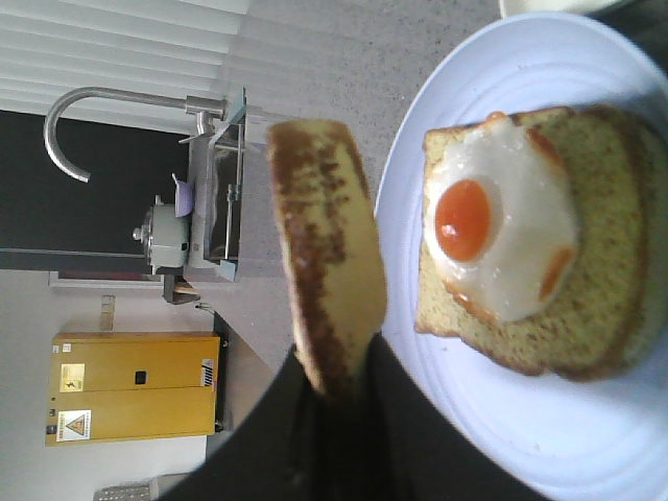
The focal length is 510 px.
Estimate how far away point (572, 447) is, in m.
0.21
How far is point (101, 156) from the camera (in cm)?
187.3
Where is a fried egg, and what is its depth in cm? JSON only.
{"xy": [499, 237], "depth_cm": 20.9}
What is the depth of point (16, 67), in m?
1.34
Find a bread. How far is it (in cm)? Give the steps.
Pixel: (335, 273)
Endpoints: (310, 120), (353, 398)
Span in the image = sqrt((353 - 310)^2 + (398 - 120)^2) = 281 px
Real span: about 5.5 cm
Distance = focal length * real span / span in the image = 510 * 5.5 / 281 = 10.0 cm
